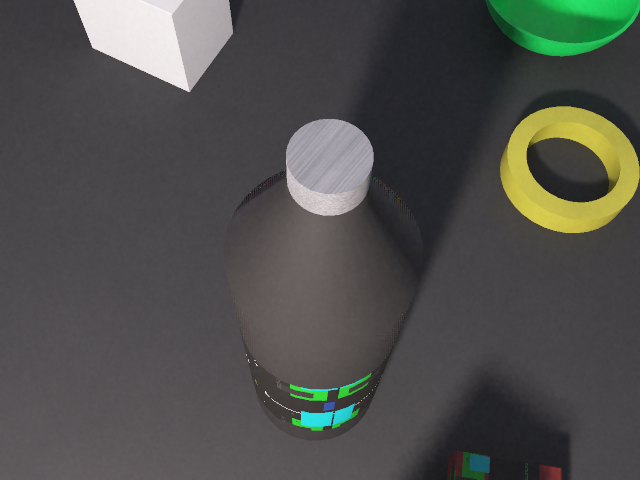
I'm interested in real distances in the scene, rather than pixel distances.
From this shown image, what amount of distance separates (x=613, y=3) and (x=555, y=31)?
2.17 inches

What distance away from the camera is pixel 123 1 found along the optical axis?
56.1cm

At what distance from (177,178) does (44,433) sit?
0.221 meters

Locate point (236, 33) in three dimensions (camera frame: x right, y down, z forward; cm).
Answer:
(-7.7, -19.0, 66.2)

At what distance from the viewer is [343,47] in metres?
0.657

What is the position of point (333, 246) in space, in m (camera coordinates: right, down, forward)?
(0.005, 0.002, 0.267)

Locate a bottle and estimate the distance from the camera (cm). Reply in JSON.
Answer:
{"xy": [321, 280], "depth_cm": 27.7}

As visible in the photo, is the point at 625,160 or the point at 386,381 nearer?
the point at 386,381

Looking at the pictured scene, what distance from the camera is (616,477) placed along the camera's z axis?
0.503 m

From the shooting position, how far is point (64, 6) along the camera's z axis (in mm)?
670

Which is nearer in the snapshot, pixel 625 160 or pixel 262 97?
pixel 625 160

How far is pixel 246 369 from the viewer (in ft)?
1.738

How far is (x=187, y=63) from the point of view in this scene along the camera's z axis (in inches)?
23.78

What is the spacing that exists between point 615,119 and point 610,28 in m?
0.084

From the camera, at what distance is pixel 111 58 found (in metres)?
0.646

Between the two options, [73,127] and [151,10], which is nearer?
[151,10]

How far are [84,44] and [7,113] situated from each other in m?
0.094

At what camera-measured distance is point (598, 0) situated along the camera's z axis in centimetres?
66.7
